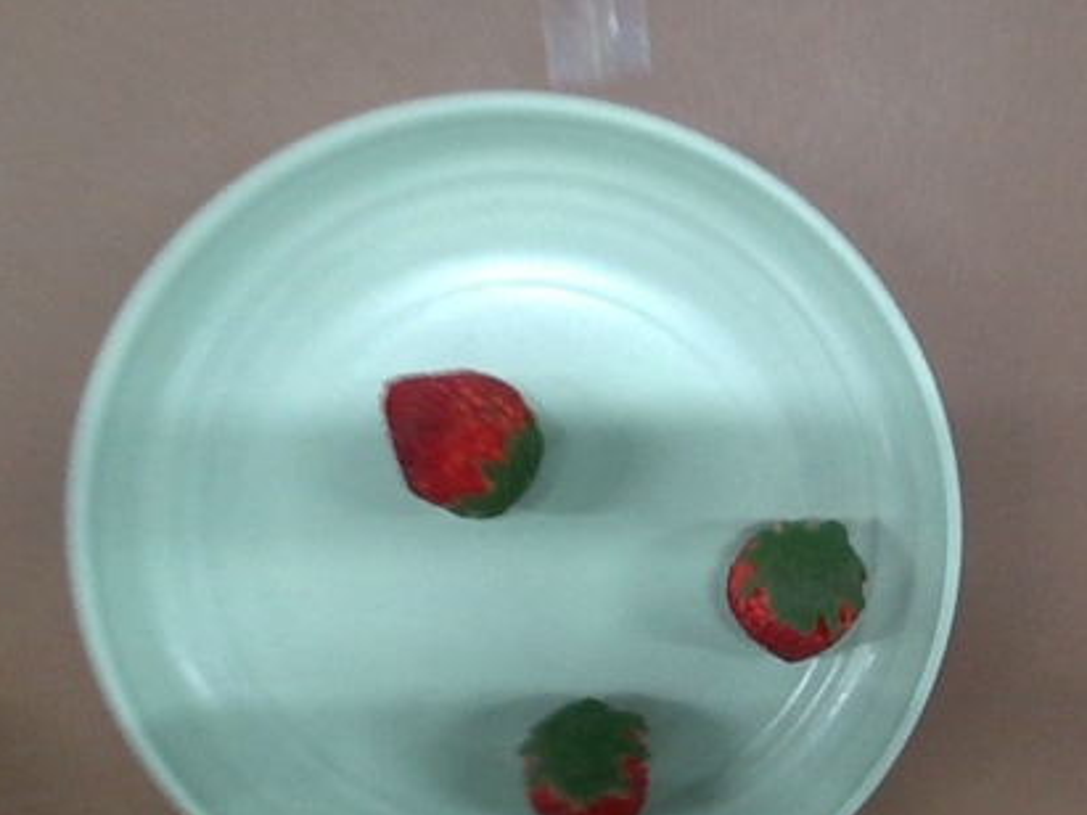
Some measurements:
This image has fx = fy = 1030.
1. To slide the plate @ x=329, y=657 toward the centre of the photo, which side of it should I push, right or left?
left
2. Which would need a bigger patch of clear table to be put down, the red strawberry @ x=464, y=432 or the plate @ x=329, y=657?
the plate
3. With a close-up lens at one fixed working distance, which of the plate @ x=329, y=657 or the red strawberry @ x=464, y=432 would take more scanning to image completely?
the plate
